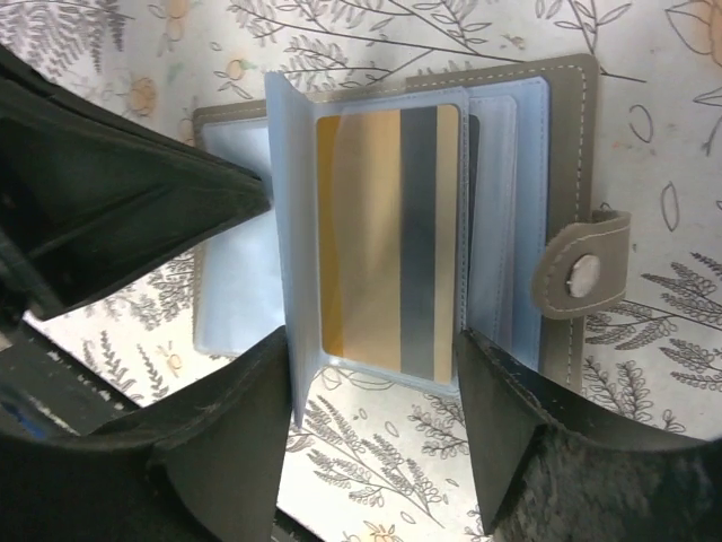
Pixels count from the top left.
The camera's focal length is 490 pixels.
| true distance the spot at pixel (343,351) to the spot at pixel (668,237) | 11 centimeters. |
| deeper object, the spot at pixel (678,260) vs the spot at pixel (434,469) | The spot at pixel (434,469). |
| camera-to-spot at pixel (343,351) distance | 18 centimeters. |
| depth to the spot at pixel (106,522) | 5 centimeters. |
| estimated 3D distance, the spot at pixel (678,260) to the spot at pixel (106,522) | 14 centimeters. |
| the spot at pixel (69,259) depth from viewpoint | 17 centimeters. |
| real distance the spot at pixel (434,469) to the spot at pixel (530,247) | 9 centimeters. |
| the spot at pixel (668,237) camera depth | 13 centimeters. |
